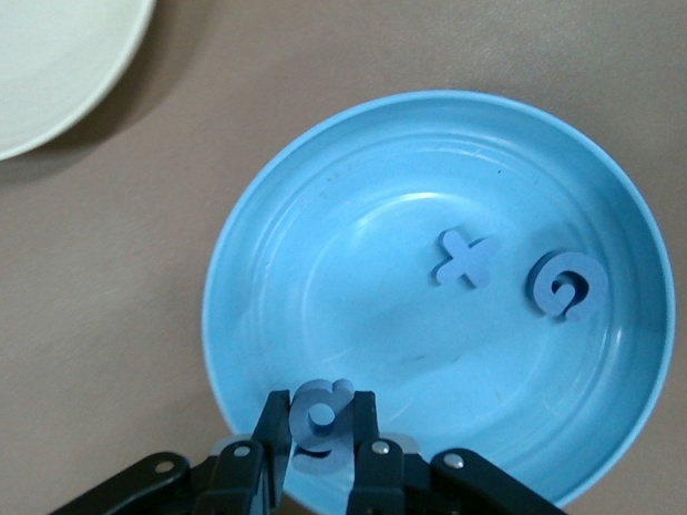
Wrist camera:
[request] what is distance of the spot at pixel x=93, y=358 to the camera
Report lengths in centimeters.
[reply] ~22 centimeters
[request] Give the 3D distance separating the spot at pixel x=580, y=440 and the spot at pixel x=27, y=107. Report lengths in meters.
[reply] ~0.28 meters
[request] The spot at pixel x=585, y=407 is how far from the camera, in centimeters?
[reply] ~19 centimeters
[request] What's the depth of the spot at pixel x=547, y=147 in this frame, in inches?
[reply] ~7 inches
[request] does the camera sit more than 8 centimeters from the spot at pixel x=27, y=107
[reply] yes
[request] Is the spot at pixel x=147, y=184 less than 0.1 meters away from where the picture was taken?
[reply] no
